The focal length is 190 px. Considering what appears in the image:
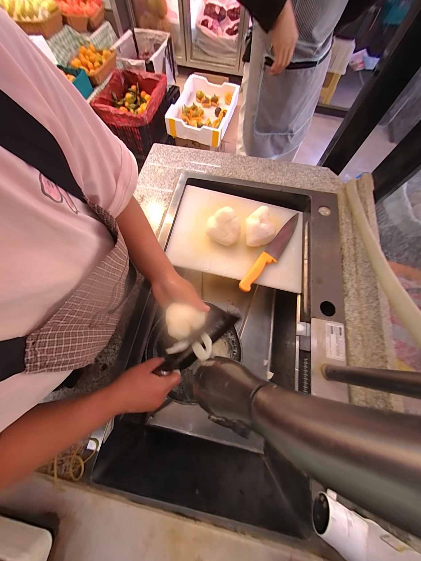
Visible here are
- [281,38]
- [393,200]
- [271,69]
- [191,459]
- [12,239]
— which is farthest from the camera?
[393,200]

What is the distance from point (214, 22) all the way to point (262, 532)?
9.045ft

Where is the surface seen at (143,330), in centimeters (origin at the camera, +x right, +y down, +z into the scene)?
(-16.7, 12.4, 46.1)

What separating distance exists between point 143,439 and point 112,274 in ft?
1.49

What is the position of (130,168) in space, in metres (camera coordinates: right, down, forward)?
(-0.134, -0.187, 0.310)

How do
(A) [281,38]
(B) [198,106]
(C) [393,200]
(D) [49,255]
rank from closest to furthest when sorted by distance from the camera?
(D) [49,255] < (A) [281,38] < (C) [393,200] < (B) [198,106]

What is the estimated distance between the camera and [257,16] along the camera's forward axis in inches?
18.91

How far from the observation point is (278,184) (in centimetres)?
55.7

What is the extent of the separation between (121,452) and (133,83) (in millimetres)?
1967

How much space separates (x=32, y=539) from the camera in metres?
0.23

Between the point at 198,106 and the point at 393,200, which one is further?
the point at 198,106

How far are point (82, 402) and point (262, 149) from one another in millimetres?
1033

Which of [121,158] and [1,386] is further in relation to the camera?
[121,158]

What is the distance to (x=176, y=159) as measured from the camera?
0.60m

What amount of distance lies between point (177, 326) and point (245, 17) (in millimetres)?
2203

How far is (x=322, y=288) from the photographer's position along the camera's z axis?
1.404 ft

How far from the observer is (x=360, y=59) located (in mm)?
1221

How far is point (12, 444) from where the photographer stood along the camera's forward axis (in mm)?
235

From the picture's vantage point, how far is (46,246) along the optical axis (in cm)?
18.3

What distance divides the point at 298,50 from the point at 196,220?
1.887ft

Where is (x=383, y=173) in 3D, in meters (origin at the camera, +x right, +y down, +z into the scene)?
(0.413, -0.255, 0.446)

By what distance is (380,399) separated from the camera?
1.089ft

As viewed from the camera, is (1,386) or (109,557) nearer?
(1,386)
